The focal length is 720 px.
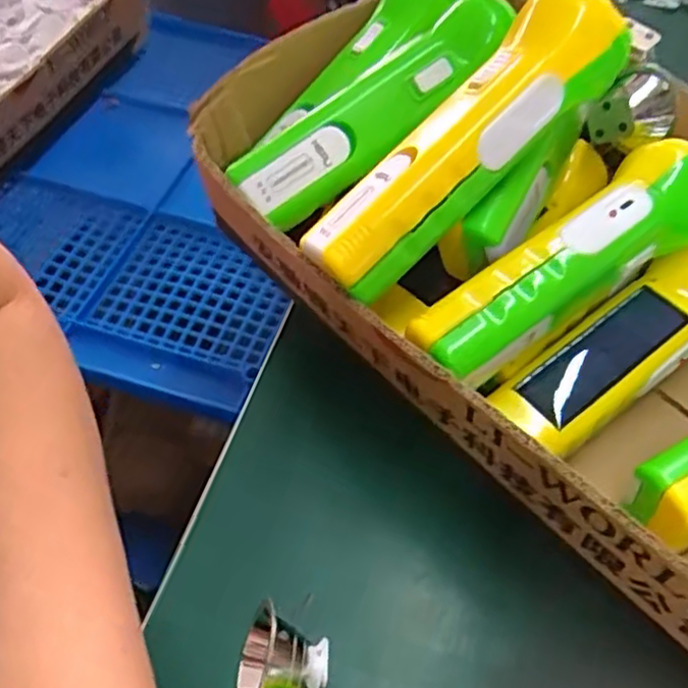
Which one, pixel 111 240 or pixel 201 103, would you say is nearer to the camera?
pixel 201 103

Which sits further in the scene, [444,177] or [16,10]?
[16,10]

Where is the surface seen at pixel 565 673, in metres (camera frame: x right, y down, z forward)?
(0.088, 0.130, 0.278)

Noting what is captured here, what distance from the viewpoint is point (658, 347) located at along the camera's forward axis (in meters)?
0.326

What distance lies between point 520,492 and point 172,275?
1.498ft

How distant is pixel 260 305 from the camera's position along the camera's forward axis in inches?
24.96

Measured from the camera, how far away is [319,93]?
390mm

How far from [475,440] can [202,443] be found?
0.585m

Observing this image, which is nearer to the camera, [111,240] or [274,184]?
[274,184]

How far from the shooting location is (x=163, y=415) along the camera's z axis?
0.830 meters

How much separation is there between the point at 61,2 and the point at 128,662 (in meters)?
0.801

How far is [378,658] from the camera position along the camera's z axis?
289mm

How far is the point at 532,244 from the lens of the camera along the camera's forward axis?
311 millimetres

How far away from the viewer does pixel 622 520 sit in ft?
0.778

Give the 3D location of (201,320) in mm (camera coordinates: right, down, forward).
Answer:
(-124, -20, 627)

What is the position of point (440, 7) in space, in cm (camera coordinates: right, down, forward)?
(5.3, -18.5, 39.6)

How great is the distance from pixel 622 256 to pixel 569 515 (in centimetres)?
12.0

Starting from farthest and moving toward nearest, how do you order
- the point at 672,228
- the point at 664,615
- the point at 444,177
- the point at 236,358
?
1. the point at 236,358
2. the point at 672,228
3. the point at 444,177
4. the point at 664,615

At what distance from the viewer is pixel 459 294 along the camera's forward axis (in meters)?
0.299

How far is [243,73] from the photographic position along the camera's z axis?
1.332ft

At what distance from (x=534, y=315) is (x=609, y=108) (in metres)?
0.131

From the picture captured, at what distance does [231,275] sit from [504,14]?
1.189ft

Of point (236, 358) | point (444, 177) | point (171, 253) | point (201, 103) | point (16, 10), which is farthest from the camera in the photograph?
point (16, 10)
